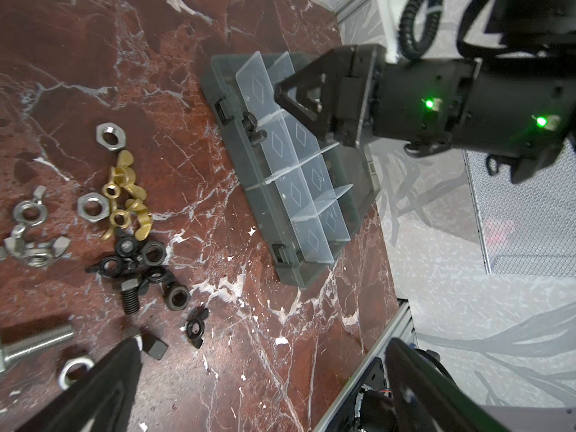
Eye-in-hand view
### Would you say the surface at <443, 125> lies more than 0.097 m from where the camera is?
Yes.

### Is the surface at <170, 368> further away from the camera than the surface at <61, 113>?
Yes.

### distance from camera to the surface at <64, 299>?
0.189 m.

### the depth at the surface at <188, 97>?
0.291 m.

